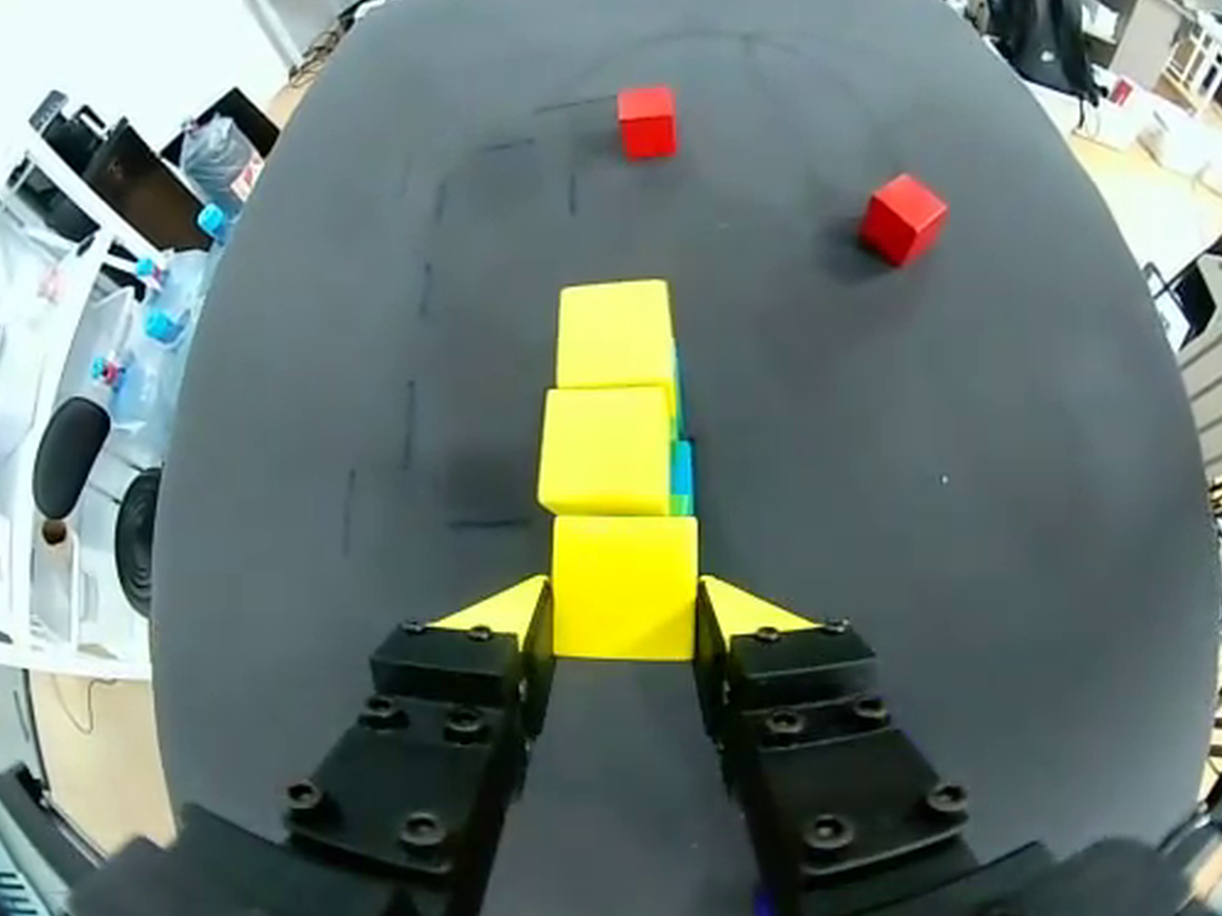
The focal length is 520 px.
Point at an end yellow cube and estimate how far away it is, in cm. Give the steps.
Location: (615, 326)
Edge pixels: (557, 350), (672, 350)
Apparent size = 672 - 557 = 115 px
True size ≈ 3.1 cm
Depth = focal length × true size / apparent size = 520 × 3.1 / 115 = 14.0 cm
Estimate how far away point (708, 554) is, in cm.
19.6
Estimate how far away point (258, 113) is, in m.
1.409
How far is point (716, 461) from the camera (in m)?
0.210
